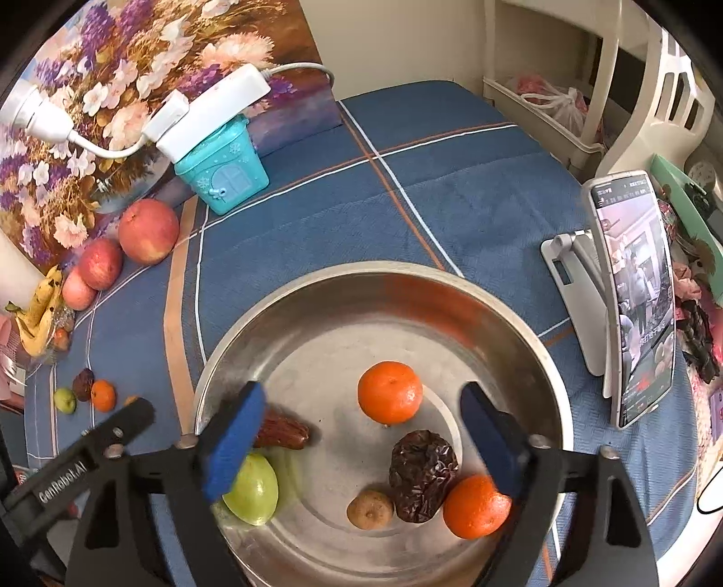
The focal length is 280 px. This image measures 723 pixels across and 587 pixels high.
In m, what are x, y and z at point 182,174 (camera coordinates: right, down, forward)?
(-0.166, -0.128, 0.198)

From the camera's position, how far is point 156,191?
0.272 metres

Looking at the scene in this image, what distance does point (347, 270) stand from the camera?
0.554ft

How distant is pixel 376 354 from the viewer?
178 millimetres

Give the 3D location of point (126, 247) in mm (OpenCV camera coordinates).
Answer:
(-262, -70, 223)

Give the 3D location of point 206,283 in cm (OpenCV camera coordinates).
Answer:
(-13.8, -2.4, 22.3)

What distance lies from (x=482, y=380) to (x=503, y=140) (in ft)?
0.848

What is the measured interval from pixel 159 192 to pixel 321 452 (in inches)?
14.39

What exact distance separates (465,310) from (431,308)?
0.022 m

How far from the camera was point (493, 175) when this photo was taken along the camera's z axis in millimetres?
216

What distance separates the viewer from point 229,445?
0.075 meters

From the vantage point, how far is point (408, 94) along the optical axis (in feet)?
0.985

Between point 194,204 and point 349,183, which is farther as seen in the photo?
point 194,204

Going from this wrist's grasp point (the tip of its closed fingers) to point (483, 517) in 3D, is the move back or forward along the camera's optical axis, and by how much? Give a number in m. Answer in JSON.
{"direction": "back", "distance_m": 0.028}

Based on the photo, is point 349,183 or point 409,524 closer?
point 409,524

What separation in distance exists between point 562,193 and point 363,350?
0.238 meters

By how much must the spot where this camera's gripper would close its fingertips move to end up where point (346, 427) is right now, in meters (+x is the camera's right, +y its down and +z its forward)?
(-0.010, 0.038, 0.036)

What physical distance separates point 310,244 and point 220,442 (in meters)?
0.172

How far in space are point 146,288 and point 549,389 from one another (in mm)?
375

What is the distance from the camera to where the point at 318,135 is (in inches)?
11.34

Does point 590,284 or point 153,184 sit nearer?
point 590,284

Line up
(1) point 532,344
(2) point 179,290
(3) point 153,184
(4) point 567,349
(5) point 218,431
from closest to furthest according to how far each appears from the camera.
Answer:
(5) point 218,431 < (1) point 532,344 < (4) point 567,349 < (2) point 179,290 < (3) point 153,184

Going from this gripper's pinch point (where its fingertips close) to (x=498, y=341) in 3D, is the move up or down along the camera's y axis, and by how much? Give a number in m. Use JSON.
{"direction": "up", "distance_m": 0.018}

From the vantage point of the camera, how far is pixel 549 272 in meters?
0.174

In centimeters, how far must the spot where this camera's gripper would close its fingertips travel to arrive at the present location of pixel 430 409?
5.7

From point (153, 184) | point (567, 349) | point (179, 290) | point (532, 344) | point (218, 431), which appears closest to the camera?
point (218, 431)

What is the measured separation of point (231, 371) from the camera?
0.555ft
